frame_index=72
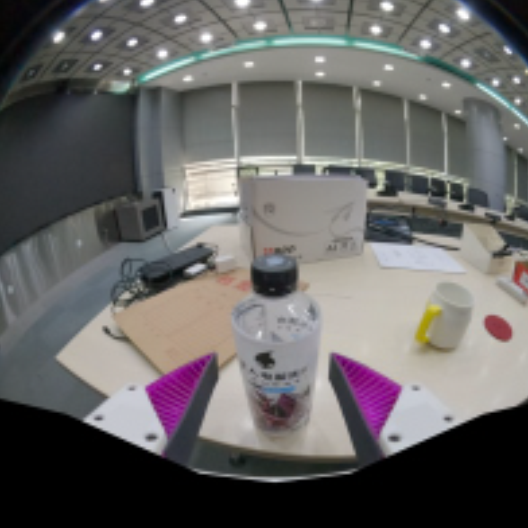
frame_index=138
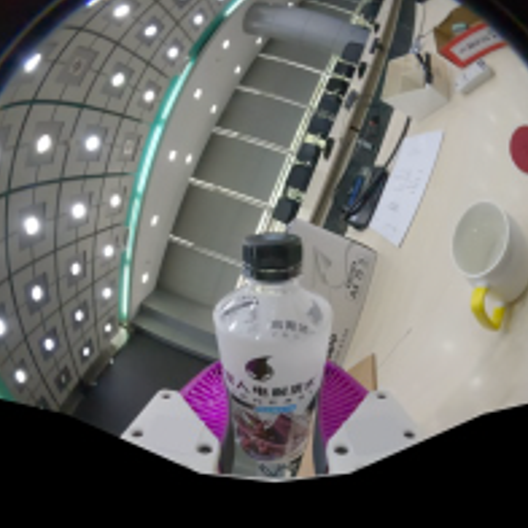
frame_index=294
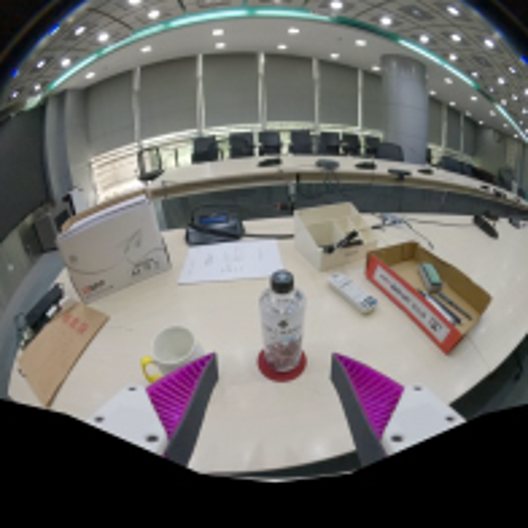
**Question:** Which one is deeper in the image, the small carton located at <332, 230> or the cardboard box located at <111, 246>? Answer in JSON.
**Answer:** {"answer": "small carton"}

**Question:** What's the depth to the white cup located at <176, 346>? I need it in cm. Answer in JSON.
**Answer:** {"answer_cm": 39.7}

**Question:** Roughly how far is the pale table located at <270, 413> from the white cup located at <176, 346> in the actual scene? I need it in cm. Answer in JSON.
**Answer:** {"answer_cm": 20.7}

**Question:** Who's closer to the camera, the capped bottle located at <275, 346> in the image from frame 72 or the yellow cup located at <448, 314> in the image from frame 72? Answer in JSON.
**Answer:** {"answer": "capped bottle"}

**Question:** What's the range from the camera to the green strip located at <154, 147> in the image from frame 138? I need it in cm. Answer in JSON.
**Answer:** {"answer_cm": 304.1}

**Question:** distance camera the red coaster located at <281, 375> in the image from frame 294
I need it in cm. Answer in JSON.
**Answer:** {"answer_cm": 38.3}

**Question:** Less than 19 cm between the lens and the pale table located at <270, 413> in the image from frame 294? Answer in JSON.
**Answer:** {"answer": false}

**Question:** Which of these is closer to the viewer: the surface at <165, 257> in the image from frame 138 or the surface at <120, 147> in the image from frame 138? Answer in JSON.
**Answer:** {"answer": "surface at <120, 147> in the image from frame 138"}

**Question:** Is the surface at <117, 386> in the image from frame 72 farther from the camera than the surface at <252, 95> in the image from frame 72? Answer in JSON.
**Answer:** {"answer": false}

